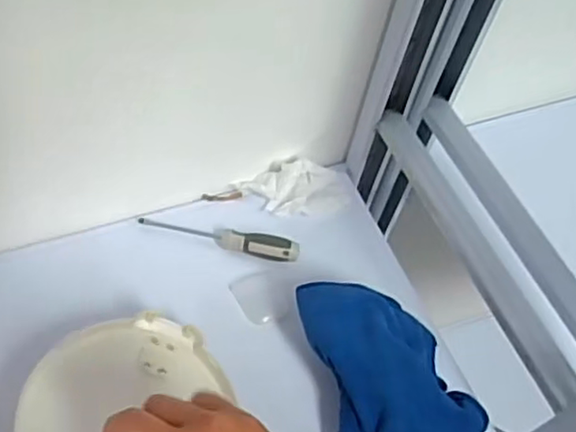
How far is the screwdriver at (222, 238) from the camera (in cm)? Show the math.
Edges: (136, 220), (299, 253)
Actual size across the view ≈ 19.1 cm
Size in pixels = √((299 − 136)² + (253 − 220)²) = 166 px
Focal length ≈ 640 px
Distance = focal length × actual size ÷ size in pixels = 640 × 19.1 ÷ 166 = 73.6 cm
